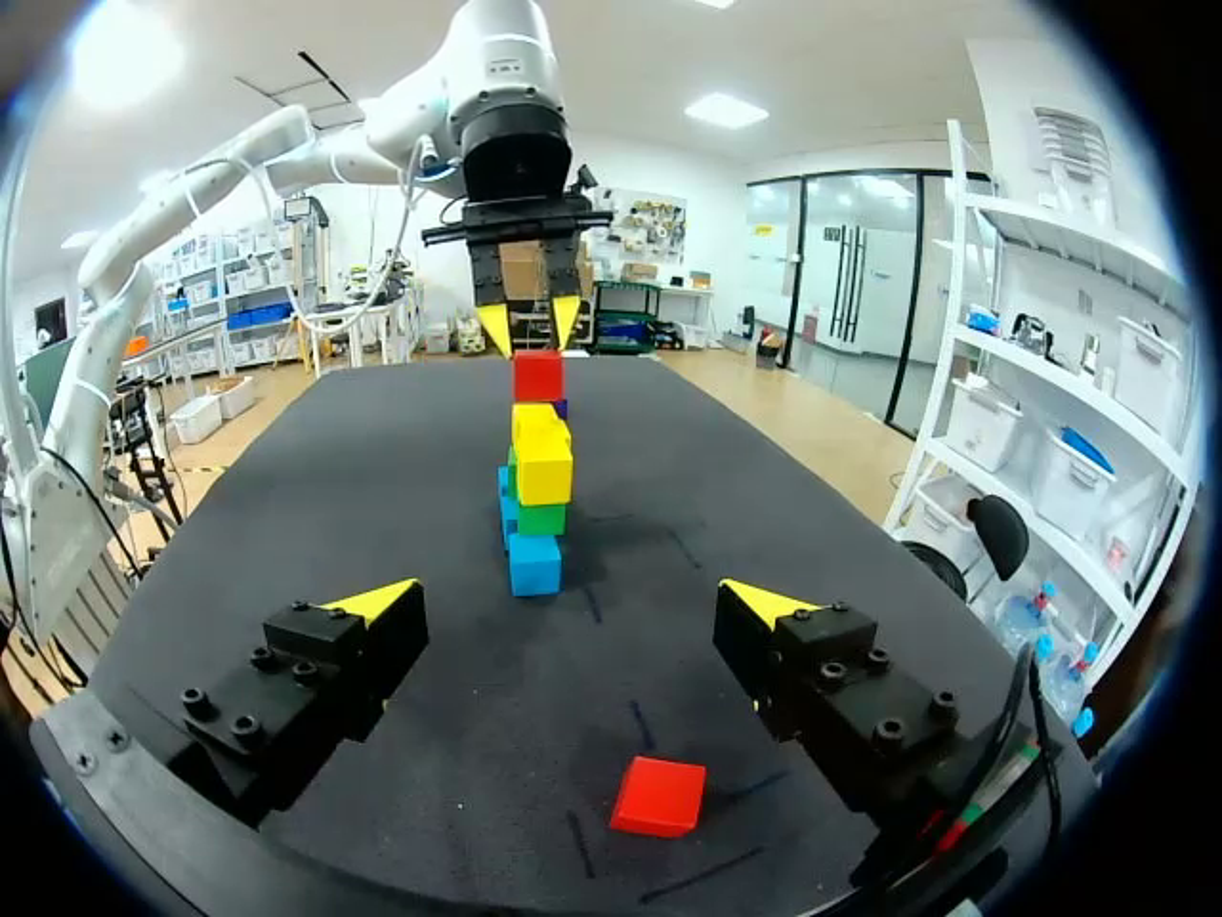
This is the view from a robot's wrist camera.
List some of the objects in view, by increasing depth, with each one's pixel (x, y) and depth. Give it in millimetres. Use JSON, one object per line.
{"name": "yellow block", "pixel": [369, 604], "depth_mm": 81}
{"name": "yellow block", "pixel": [768, 606], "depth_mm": 82}
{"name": "blue block", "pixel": [535, 562], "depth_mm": 234}
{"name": "green block", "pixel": [547, 518], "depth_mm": 249}
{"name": "red block", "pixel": [537, 375], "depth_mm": 255}
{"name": "blue block", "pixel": [508, 505], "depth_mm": 285}
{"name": "cardboard box", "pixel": [631, 272], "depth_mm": 4266}

